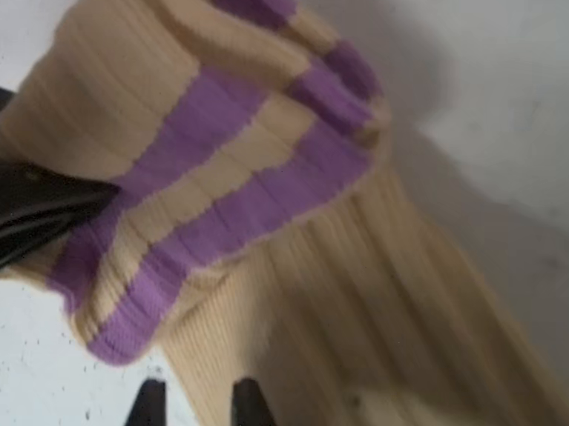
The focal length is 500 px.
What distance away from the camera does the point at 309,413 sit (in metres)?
0.11

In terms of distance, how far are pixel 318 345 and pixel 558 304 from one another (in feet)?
0.14

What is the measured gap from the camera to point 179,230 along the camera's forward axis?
0.11 meters

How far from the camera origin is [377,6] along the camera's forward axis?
0.339 feet

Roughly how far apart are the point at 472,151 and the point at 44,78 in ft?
0.27

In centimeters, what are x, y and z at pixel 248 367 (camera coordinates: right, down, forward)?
(-0.9, 3.1, 11.9)

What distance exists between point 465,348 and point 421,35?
54 millimetres

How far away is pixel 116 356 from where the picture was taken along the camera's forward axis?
12.8 cm

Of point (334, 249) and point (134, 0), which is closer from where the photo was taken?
point (134, 0)

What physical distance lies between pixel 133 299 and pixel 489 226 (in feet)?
0.25

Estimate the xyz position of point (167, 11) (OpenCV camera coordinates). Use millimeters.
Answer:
(-20, -32, 80)

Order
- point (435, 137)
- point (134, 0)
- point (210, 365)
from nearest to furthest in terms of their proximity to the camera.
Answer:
1. point (134, 0)
2. point (435, 137)
3. point (210, 365)

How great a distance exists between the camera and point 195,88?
8.3 cm

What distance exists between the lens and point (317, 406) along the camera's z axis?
0.361 feet

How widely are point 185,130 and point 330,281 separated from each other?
0.04 meters

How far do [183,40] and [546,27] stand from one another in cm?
6.1

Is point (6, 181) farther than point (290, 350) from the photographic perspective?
No

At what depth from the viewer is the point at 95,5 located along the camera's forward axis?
0.08m

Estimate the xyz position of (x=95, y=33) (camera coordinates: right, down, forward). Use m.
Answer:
(-0.034, -0.030, 0.082)

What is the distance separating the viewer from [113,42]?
8.1 cm

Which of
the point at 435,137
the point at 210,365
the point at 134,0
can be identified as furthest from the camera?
the point at 210,365

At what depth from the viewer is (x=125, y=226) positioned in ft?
0.37

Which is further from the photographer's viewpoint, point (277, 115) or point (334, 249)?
point (334, 249)
